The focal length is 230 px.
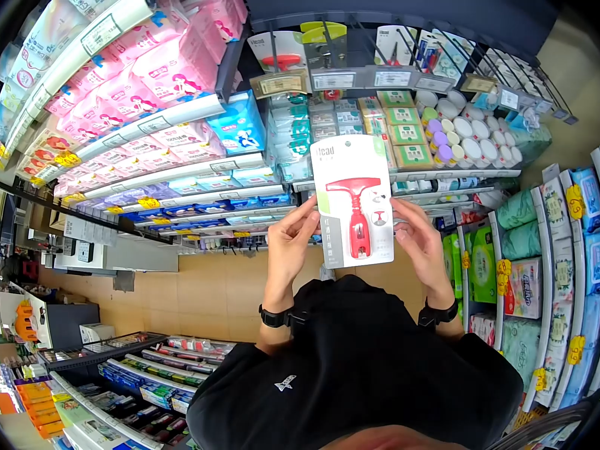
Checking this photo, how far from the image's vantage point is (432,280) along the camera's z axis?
0.318m

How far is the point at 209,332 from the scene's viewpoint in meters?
1.581

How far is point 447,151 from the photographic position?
544mm

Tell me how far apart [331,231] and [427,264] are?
0.553ft

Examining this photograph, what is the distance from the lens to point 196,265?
5.551ft

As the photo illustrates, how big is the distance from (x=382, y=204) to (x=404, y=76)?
0.216 metres

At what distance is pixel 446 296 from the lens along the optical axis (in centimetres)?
32.9

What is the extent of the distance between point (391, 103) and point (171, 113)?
0.634 metres

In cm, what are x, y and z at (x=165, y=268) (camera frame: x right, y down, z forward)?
(-119.0, 38.8, 178.6)

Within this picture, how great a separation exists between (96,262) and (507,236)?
219.5cm

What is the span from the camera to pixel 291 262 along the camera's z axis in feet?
1.198

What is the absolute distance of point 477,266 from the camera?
3.243ft

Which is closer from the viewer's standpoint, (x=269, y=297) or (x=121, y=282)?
(x=269, y=297)

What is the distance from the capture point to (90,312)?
160.0 centimetres

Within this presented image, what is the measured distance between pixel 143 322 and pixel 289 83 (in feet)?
7.483

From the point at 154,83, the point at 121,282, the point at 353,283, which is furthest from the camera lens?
the point at 121,282

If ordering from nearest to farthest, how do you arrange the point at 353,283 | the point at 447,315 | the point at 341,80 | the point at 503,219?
the point at 341,80, the point at 447,315, the point at 353,283, the point at 503,219

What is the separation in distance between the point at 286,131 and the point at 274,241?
373 millimetres

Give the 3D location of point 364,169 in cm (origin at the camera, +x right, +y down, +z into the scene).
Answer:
(10.5, -8.9, 35.9)

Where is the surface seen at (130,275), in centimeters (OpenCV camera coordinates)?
(-167.7, 51.0, 181.0)

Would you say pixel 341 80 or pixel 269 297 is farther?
pixel 269 297

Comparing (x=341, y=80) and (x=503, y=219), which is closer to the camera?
(x=341, y=80)

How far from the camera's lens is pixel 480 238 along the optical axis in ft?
3.161
